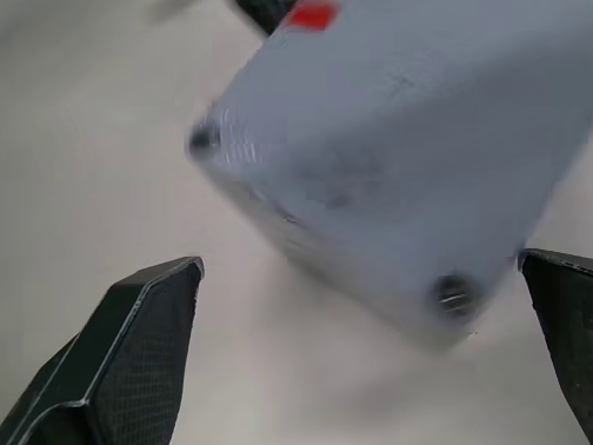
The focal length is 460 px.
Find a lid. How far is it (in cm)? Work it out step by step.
Pixel: (419, 144)
Edge pixels: (292, 12), (560, 176)
Size in pixels = √((560 − 292)² + (176 − 12)²) = 314 px
Actual size ≈ 7.5 cm
Depth = focal length × actual size ÷ size in pixels = 460 × 7.5 ÷ 314 = 11.0 cm
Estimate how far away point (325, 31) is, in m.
0.113
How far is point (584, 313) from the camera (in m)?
0.077
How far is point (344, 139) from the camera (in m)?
0.102
